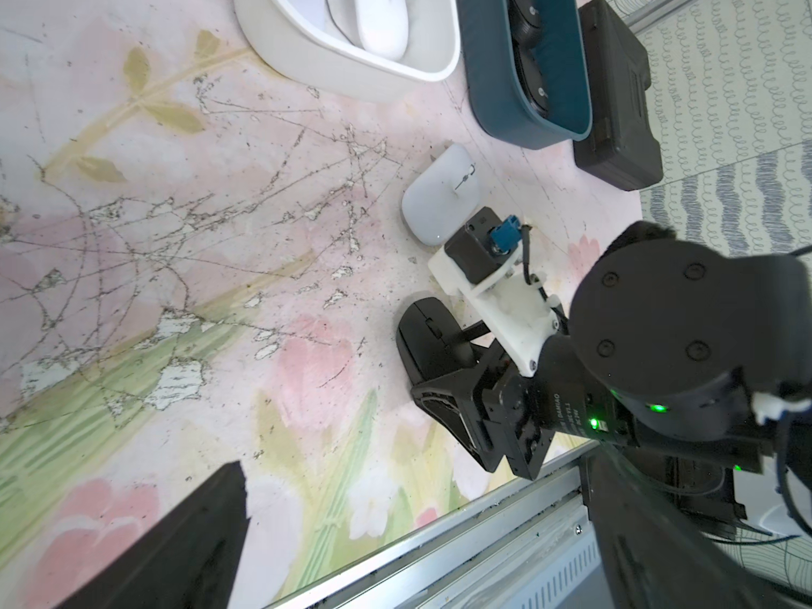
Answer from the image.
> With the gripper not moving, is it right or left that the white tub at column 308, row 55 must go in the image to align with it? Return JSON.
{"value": "right"}
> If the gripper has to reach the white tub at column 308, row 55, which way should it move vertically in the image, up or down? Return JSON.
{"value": "up"}
